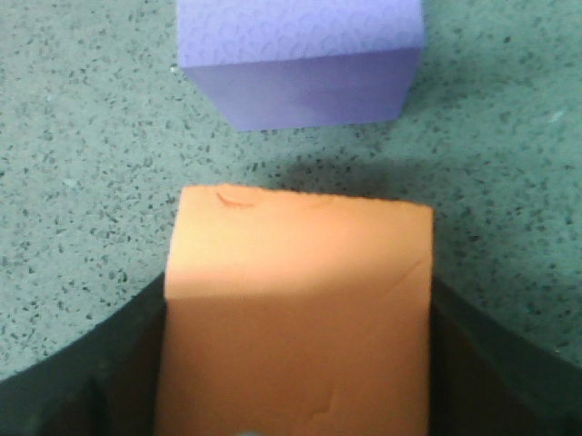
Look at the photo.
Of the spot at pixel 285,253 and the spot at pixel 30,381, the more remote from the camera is the spot at pixel 285,253.
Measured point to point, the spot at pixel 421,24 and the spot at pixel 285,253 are 62 mm apart.
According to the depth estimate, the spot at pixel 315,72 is 117 mm from the camera.
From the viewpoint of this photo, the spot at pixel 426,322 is 95 mm away.
